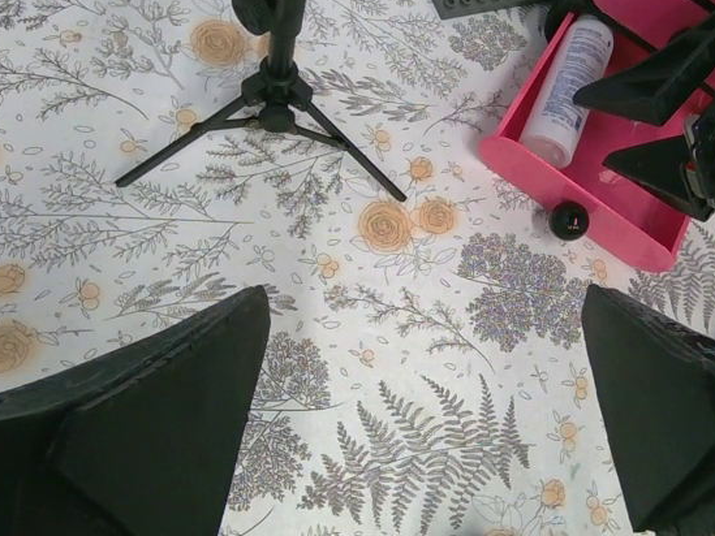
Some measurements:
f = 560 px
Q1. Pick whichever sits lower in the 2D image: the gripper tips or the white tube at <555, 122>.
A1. the gripper tips

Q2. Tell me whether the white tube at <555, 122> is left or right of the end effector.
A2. right

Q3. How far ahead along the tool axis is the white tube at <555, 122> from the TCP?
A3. 24.9 cm

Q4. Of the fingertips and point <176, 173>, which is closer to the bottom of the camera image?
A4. the fingertips

